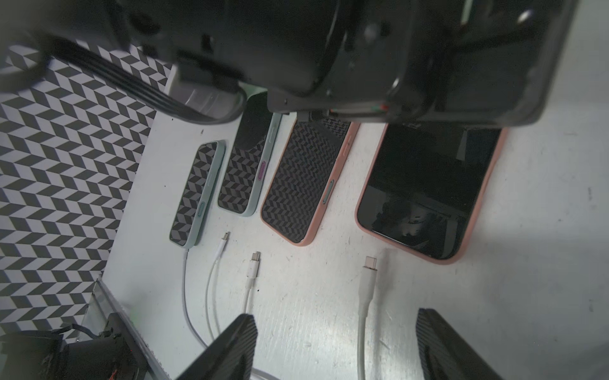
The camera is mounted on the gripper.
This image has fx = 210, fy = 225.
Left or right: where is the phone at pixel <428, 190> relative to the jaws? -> right
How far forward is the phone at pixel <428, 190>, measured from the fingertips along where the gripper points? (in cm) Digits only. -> 5.9
